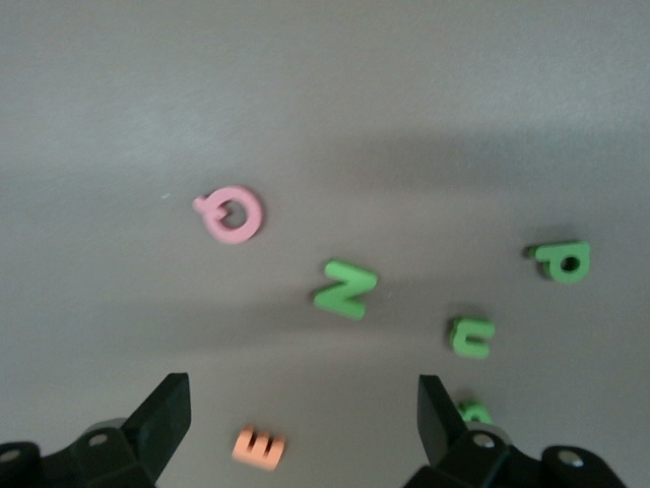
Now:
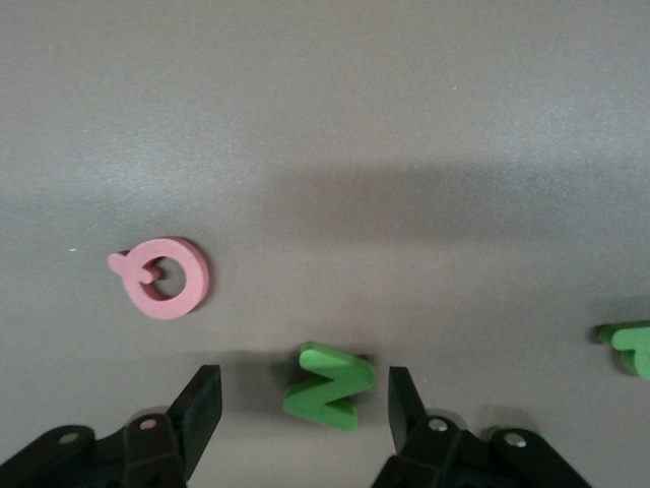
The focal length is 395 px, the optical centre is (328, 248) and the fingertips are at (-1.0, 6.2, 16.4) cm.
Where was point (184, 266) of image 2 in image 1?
[245, 206]
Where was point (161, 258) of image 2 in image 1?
[230, 201]
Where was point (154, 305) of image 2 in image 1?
[224, 234]
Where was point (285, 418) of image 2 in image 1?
[315, 310]
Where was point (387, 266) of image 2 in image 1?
[385, 206]
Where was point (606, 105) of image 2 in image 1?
[536, 91]
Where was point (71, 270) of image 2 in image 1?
[165, 211]
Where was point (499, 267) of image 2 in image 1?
[461, 207]
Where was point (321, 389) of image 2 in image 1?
[340, 289]
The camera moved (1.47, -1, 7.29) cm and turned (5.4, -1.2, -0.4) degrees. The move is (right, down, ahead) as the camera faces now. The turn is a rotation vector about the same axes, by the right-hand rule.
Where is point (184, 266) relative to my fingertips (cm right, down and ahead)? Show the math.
Match in image 1: (245, 206)
Lens distortion: small
With the camera's turn undone = (245, 206) rotated by (-5.4, 1.2, 0.4) degrees = (254, 243)
Disparity in x = 254 - 184 = 70 px
Pixels from centre = 254 - 328 = -74 px
Depth = (focal length · move right - pixels from centre · move ahead) / disparity = (395 · 1.47 - (-74) · 7.29) / 70 = (580.65 - (-539.46)) / 70 = 1120.11 / 70 = 16.0 cm
Right of the camera = (x - centre x) · depth / focal length = (184 - 328) · 16.0 / 395 = -5.8 cm
Down from the camera = (y - centre y) · depth / focal length = (266 - 248) · 16.0 / 395 = 0.7 cm
From the fingertips = (right, down, depth) - fingertips = (-5.8, 0.7, 16.0) - (-1.0, 6.2, 16.4) = (-4.8, -5.5, -0.4) cm
Would closing now pinch that exact spot? no
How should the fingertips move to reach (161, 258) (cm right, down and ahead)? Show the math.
Match in image 1: (230, 201)
Lens distortion: small
With the camera's turn undone = (230, 201) rotated by (-5.4, 1.2, 0.4) degrees = (240, 238)
Disparity in x = 240 - 161 = 79 px
Pixels from centre = 240 - 328 = -88 px
Depth = (focal length · move right - pixels from centre · move ahead) / disparity = (395 · 1.47 - (-88) · 7.29) / 79 = (580.65 - (-641.52)) / 79 = 1222.17 / 79 = 15.5 cm
Right of the camera = (x - centre x) · depth / focal length = (161 - 328) · 15.5 / 395 = -6.6 cm
Down from the camera = (y - centre y) · depth / focal length = (258 - 248) · 15.5 / 395 = 0.4 cm
From the fingertips = (right, down, depth) - fingertips = (-6.6, 0.4, 15.5) - (-1.0, 6.2, 16.4) = (-5.6, -5.8, -0.9) cm
Would closing now pinch that exact spot? no
